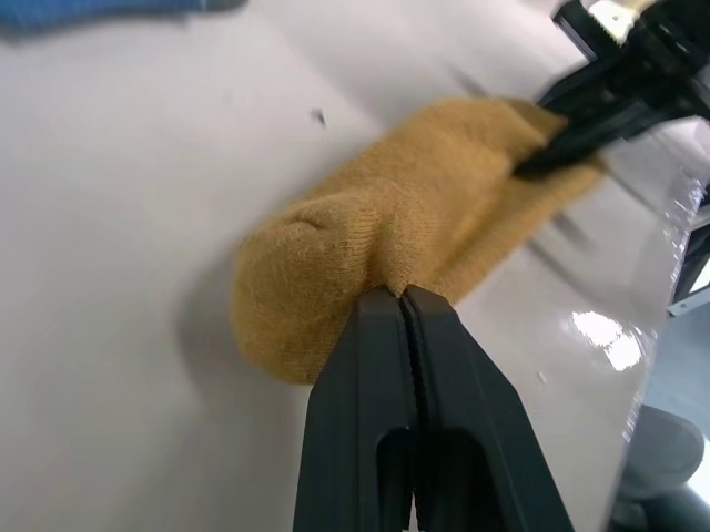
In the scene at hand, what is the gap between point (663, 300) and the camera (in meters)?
0.209

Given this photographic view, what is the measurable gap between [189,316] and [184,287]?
1.0 centimetres

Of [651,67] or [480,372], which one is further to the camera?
[651,67]

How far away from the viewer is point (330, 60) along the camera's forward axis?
21.9 centimetres

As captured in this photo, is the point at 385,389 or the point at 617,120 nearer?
the point at 385,389

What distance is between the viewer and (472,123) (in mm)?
185

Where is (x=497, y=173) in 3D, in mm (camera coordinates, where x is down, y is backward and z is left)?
(-41, -184, -59)

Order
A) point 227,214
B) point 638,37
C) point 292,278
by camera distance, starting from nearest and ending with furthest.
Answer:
point 292,278 < point 227,214 < point 638,37

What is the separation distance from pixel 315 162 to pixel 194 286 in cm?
7.5

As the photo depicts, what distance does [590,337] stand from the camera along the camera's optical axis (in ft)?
0.592

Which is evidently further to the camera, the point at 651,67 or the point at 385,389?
the point at 651,67

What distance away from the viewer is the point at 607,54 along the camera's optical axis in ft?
0.707

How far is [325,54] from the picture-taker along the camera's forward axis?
0.723 feet

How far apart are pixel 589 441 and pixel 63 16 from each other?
246 millimetres

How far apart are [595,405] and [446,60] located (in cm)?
20.3

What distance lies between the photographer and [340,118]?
19.7 centimetres

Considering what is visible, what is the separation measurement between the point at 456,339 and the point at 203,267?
0.295 feet

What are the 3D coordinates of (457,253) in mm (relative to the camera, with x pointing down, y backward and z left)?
(-6, -153, -35)

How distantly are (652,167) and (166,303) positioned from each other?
0.972ft

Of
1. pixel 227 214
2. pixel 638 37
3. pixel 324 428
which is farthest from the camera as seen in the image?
pixel 638 37

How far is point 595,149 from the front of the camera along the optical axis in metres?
0.206

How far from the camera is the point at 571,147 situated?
0.201 m

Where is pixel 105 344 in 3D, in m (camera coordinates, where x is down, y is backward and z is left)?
(0.020, -0.115, 0.067)
